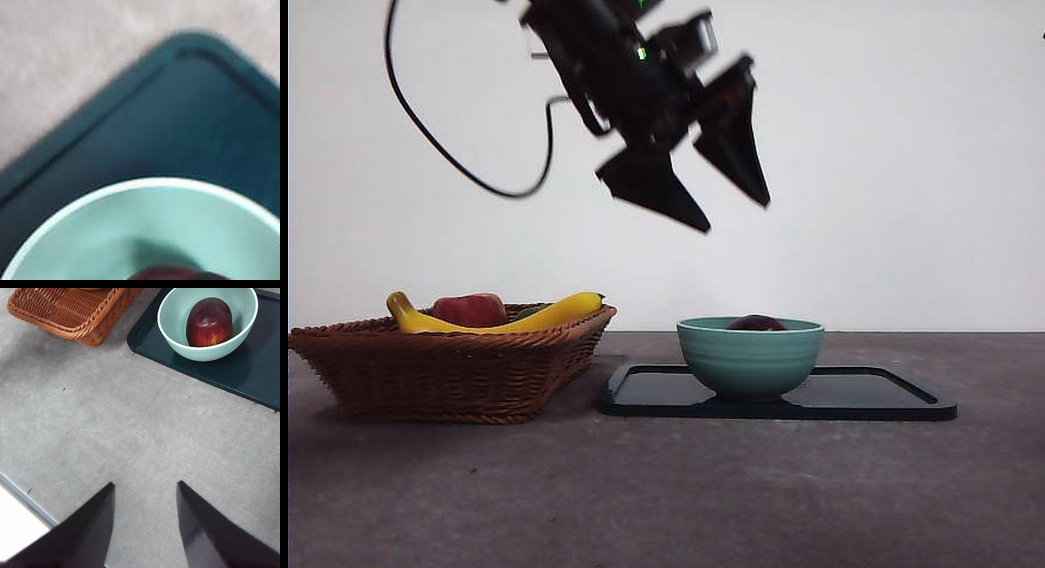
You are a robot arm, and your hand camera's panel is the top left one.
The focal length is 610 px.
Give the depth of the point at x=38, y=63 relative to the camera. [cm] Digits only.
32.6
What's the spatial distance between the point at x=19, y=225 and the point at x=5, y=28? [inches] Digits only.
4.3
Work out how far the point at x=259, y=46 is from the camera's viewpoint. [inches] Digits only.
13.6
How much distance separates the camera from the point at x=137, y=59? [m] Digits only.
0.334
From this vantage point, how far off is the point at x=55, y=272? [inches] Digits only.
9.6
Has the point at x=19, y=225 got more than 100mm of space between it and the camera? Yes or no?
yes
